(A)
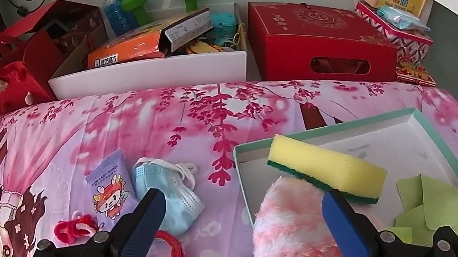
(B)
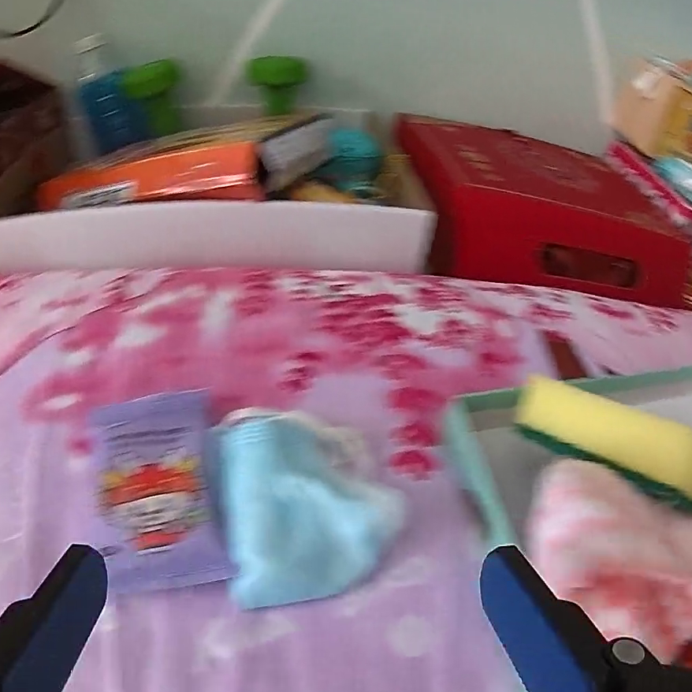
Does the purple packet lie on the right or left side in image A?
Left
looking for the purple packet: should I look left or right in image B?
Left
